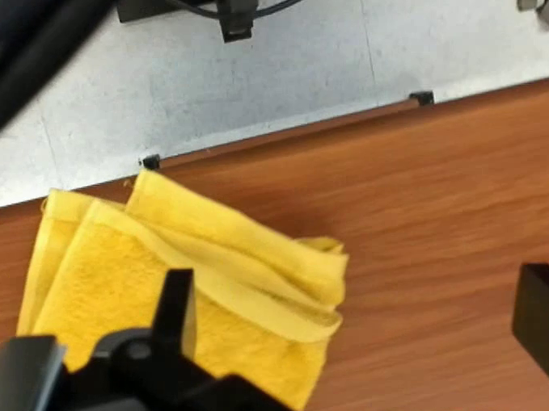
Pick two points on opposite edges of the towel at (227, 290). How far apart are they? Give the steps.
Physical size ≈ 18.1 cm
Edges: (33, 256), (337, 310)
Size in pixels = √((337 - 33)² + (310 - 256)²) = 309 px
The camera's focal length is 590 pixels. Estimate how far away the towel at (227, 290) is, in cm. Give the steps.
Distance from the camera = focal length × physical size / size in pixels = 590 × 18.1 / 309 = 34.6 cm
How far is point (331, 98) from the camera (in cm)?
103.6
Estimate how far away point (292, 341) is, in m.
0.341
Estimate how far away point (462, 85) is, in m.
1.047
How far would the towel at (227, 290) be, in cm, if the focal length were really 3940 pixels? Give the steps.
Distance from the camera = focal length × physical size / size in pixels = 3940 × 18.1 / 309 = 230.8 cm
